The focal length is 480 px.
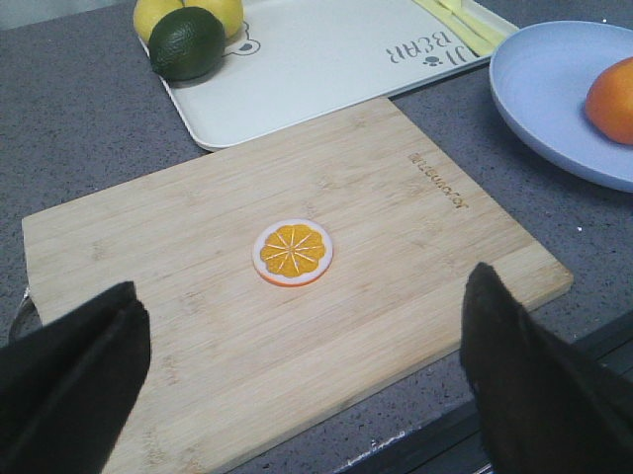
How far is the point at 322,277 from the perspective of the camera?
0.332 meters

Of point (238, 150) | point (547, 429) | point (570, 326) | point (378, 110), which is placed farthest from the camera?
point (378, 110)

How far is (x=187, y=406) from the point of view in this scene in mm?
279

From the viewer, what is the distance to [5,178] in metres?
0.433

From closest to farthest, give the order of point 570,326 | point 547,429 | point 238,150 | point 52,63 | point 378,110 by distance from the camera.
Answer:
point 547,429
point 570,326
point 238,150
point 378,110
point 52,63

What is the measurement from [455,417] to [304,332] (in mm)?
102

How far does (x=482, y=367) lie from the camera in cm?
9.6

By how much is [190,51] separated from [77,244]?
0.228m

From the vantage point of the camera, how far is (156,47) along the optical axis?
19.18 inches

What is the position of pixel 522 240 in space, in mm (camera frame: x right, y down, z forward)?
(145, 18, 344)

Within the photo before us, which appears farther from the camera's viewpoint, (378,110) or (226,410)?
(378,110)

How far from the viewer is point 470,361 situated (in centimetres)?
10.1

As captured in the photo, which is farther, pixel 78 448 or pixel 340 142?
pixel 340 142

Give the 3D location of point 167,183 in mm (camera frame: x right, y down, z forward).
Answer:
(-123, -26, 399)

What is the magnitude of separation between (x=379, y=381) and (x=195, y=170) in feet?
0.752

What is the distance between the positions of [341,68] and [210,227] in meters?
0.257

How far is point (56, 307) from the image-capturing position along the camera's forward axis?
12.79 inches

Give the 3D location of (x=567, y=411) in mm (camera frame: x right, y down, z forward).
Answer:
(37, 29, 72)

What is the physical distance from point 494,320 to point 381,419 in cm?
21.1

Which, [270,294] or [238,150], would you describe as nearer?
[270,294]

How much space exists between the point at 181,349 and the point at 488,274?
0.245m

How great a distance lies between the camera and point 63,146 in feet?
1.506

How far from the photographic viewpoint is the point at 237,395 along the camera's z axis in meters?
0.282
